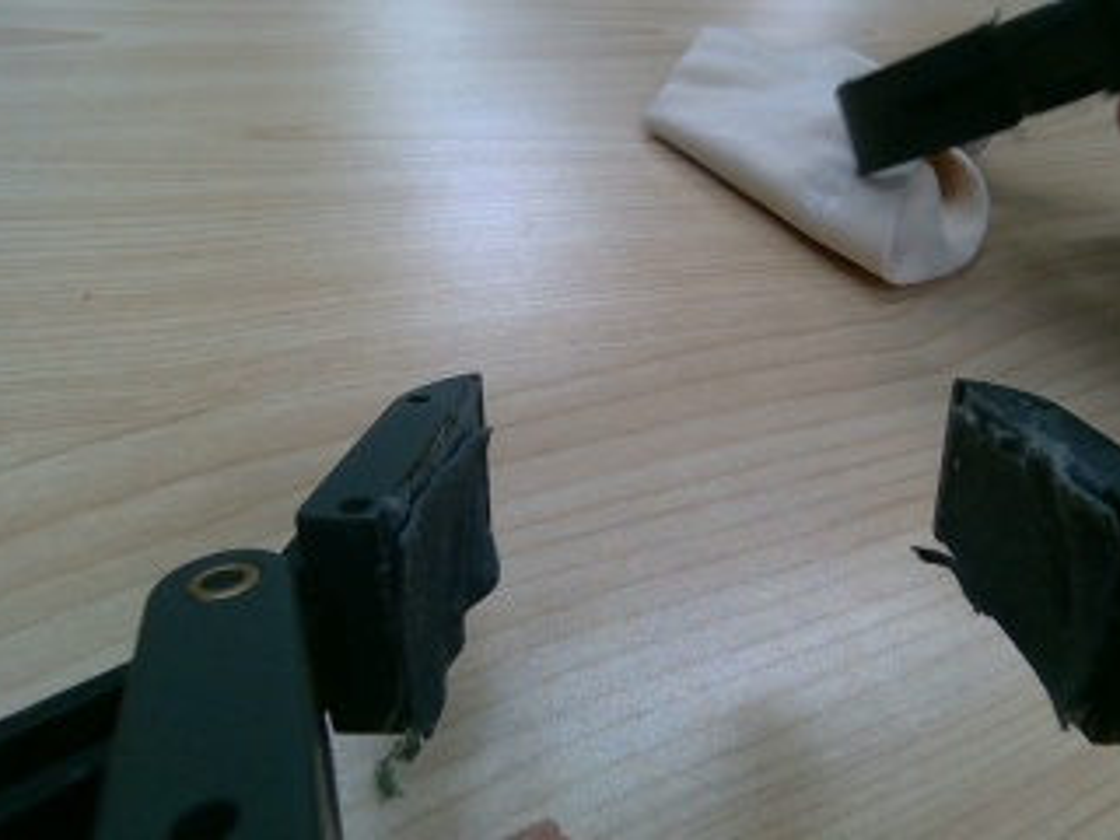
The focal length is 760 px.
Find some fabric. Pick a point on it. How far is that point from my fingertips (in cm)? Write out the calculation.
Where the fingertips would meet: at (705, 470), depth ≈ 11.4 cm
Fabric: at (747, 113), depth ≈ 21.3 cm
Forward = object depth - fingertip depth = 21.3 - 11.4 = 9.9 cm
Right of the fingertips ≈ 2.0 cm
Down from the fingertips ≈ -9.4 cm
Total distance = sqrt(forward^2 + right^2 + down^2) = sqrt(9.9^2 + 2.0^2 + (-9.4)^2) = 13.8 cm
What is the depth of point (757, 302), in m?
0.184
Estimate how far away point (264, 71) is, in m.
0.212
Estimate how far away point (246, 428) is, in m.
0.135
